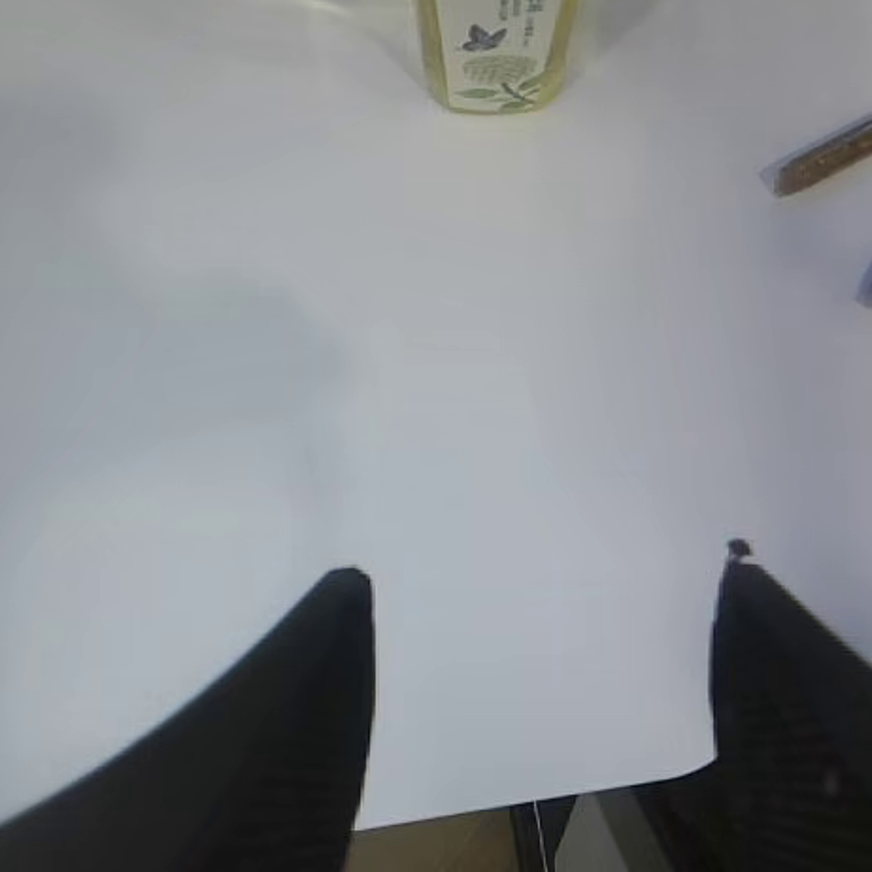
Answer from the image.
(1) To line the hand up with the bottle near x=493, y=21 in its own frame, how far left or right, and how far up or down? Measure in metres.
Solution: left by 0.015 and up by 0.076
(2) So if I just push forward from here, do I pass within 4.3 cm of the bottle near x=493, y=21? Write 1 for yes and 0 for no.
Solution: 0
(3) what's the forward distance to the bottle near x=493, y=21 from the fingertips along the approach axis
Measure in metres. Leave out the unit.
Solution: 0.248
